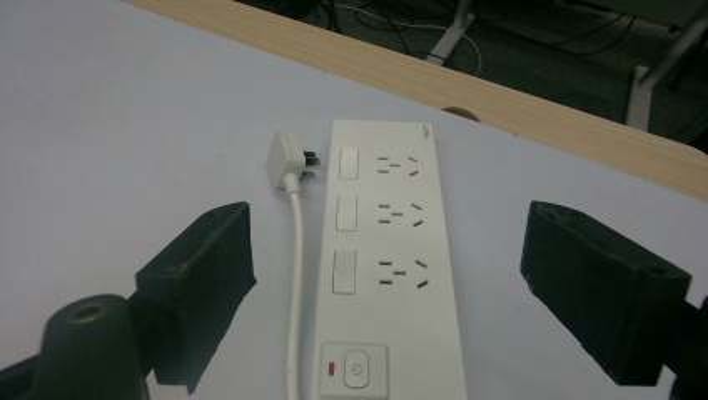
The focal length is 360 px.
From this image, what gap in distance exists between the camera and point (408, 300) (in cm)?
22.1

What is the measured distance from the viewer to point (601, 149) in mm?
362

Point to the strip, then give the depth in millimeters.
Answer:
[388,257], 237 millimeters

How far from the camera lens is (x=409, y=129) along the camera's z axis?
0.302 metres

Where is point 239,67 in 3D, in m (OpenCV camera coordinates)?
(-0.120, -0.139, 0.382)

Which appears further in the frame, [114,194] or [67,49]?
[67,49]

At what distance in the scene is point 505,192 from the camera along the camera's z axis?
0.299 meters

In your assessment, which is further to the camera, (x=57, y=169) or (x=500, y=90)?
(x=500, y=90)

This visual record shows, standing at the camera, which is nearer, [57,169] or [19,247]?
[19,247]

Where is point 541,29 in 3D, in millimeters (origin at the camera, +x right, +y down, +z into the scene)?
(828, -750, 1584)

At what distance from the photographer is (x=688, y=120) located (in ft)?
4.232

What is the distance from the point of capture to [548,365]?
0.225 meters

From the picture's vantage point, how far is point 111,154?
0.310 m

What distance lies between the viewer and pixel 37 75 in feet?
1.194

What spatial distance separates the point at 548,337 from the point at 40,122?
17.78 inches

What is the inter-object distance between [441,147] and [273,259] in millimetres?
175

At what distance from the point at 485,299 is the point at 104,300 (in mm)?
235

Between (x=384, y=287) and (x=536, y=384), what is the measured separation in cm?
10.9
